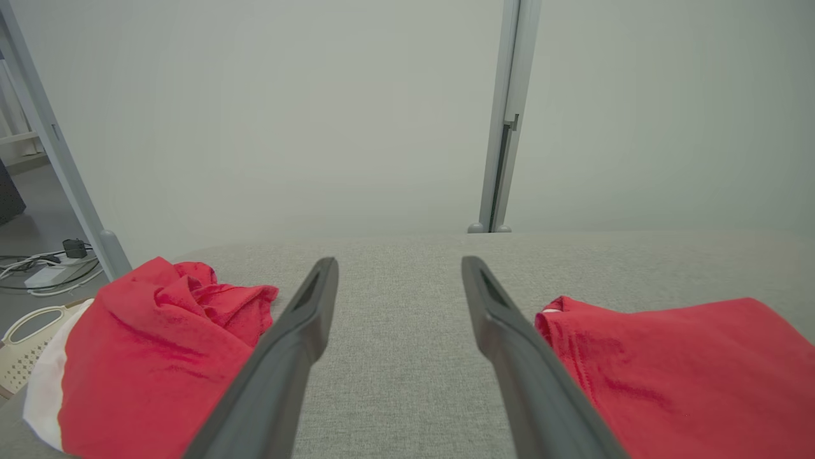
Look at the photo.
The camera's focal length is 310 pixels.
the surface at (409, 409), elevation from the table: 0.0 centimetres
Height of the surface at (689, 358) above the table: 4.2 centimetres
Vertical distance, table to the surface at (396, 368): 0.0 centimetres
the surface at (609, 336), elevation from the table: 4.8 centimetres
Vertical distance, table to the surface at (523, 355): 15.6 centimetres
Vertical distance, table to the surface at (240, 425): 15.7 centimetres
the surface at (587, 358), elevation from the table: 3.6 centimetres
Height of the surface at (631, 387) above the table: 3.1 centimetres
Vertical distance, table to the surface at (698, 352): 4.3 centimetres
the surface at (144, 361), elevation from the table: 3.0 centimetres
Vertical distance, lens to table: 21.0 centimetres
